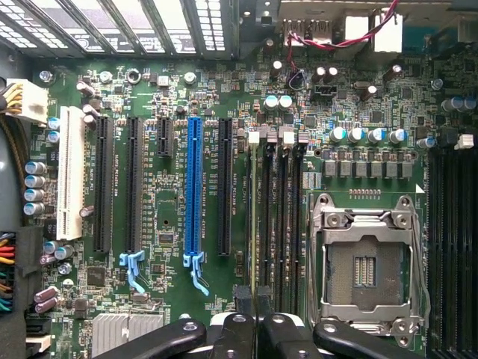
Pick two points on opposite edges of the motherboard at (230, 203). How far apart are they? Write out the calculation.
Real span ≈ 27.5 cm
Edge pixels: (25, 206), (429, 202)
Apparent span = √((429 − 25)² + (206 − 202)²) = 404 px
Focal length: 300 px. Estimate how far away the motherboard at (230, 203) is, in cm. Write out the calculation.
Depth = focal length × real span / apparent span = 300 × 27.5 / 404 = 20.4 cm
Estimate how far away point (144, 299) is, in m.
0.199
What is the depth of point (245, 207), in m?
0.202
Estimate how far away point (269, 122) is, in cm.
20.4
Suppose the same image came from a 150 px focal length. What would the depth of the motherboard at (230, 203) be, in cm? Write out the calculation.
Depth = focal length × real span / apparent span = 150 × 27.5 / 404 = 10.2 cm
